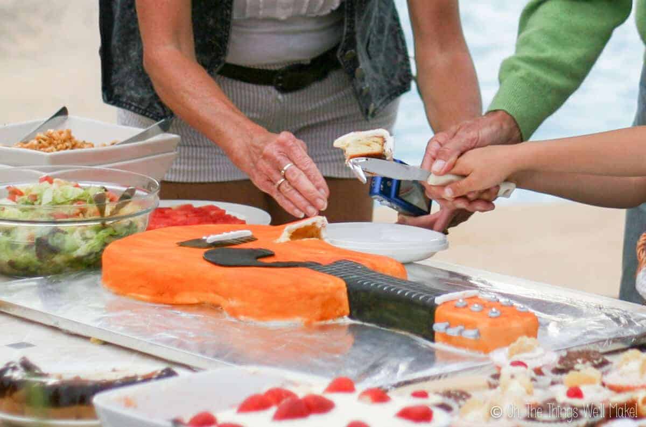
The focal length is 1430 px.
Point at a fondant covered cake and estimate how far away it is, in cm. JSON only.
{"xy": [303, 282], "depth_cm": 204.6}
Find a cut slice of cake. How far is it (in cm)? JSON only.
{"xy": [367, 144], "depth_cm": 239.1}
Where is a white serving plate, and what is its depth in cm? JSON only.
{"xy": [387, 239], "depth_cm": 245.7}
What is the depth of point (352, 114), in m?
3.033
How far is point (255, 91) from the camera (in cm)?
289.5
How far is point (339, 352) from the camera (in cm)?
193.3
